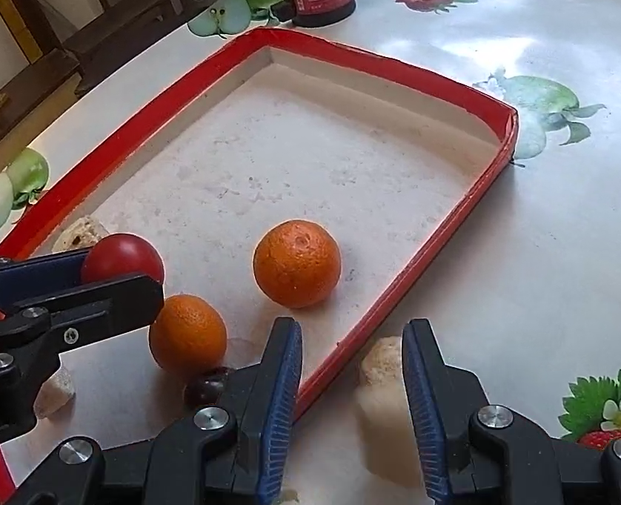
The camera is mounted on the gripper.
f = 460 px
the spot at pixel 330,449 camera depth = 16 centimeters
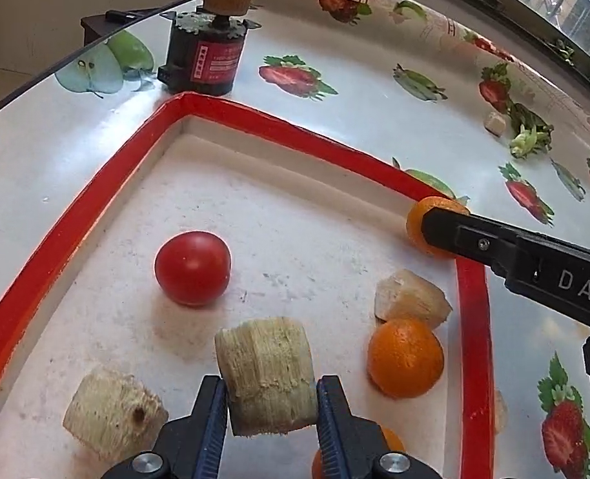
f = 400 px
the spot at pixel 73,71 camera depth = 23 centimeters
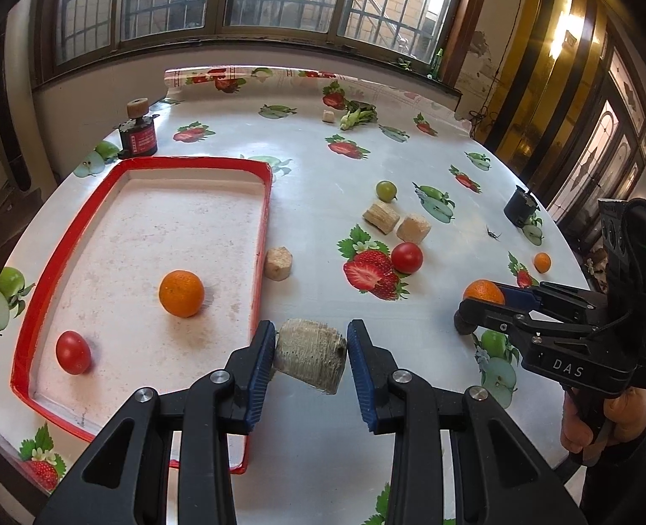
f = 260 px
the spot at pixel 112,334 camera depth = 15 centimeters
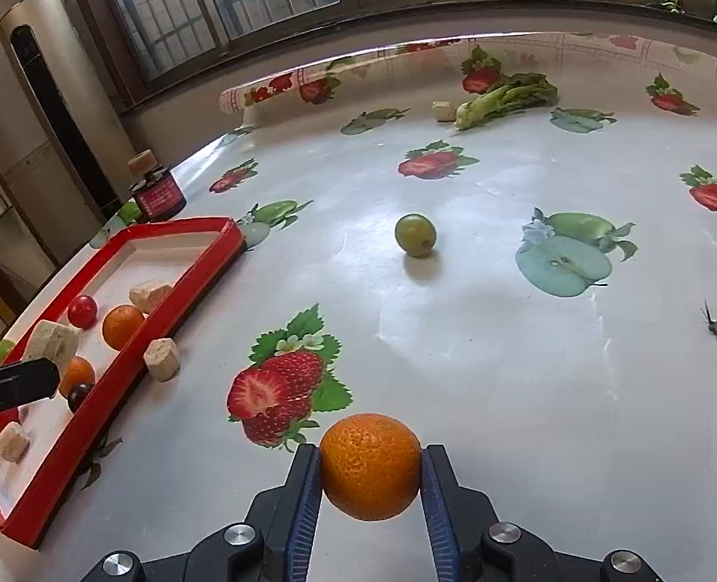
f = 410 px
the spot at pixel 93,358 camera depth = 29 centimeters
